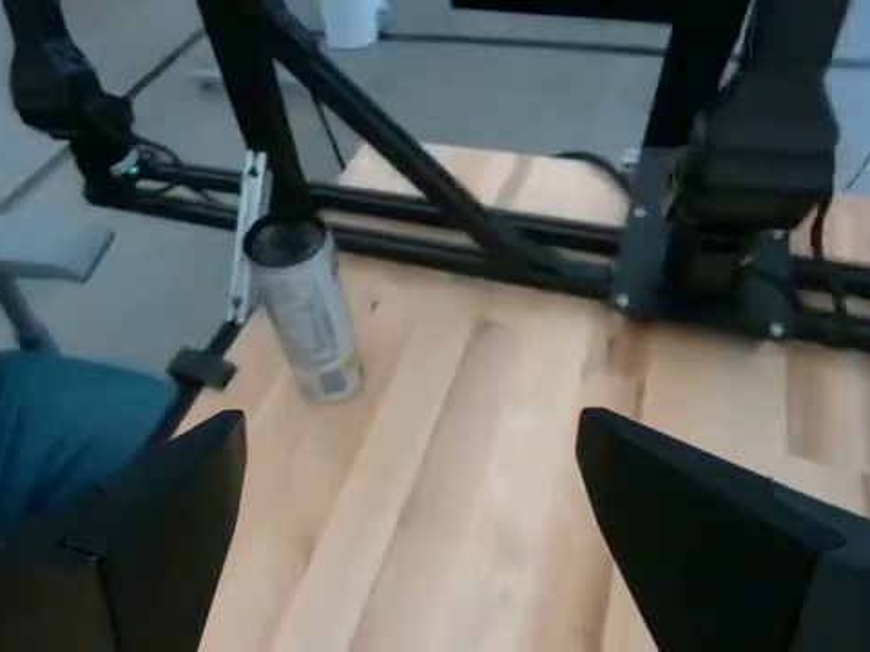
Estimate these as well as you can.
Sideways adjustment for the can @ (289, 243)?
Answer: 5.9 centimeters to the left
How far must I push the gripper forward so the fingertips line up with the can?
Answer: 26.0 centimeters
